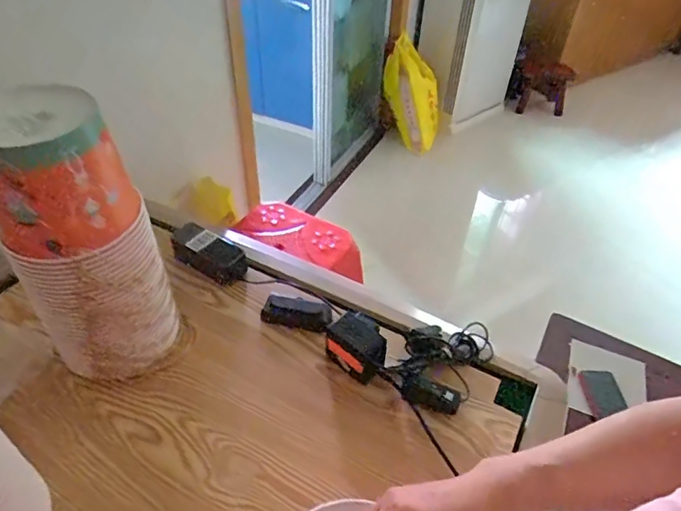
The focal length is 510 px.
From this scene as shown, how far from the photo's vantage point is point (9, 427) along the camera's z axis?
62.5cm

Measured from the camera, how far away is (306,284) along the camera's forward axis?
0.864 metres

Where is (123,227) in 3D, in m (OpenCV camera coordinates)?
(-0.249, -0.032, 0.583)

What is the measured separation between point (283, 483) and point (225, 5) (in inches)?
43.26

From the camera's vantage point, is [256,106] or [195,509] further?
[256,106]

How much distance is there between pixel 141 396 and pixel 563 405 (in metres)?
0.593

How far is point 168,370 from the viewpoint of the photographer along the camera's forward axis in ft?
2.358

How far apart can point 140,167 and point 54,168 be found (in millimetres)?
826

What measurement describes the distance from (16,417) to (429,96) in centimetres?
217.7

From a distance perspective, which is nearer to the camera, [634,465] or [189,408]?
[634,465]

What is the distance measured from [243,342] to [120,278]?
0.723 feet

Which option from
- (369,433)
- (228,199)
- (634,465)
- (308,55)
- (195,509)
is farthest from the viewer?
(308,55)

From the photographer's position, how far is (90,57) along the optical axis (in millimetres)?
1171

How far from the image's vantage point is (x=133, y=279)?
2.032 ft

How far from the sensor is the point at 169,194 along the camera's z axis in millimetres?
1339

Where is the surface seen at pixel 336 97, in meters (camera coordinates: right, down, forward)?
(-0.016, -0.693, 2.244)

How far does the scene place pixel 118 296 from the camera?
24.13 inches

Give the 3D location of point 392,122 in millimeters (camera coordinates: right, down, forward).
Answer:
(250, -640, 2453)

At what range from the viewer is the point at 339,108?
7.514 feet

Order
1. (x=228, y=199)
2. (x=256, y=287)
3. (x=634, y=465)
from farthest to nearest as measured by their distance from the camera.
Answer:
(x=228, y=199), (x=256, y=287), (x=634, y=465)

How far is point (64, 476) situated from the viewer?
0.599 meters

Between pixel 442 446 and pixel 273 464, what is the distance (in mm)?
216
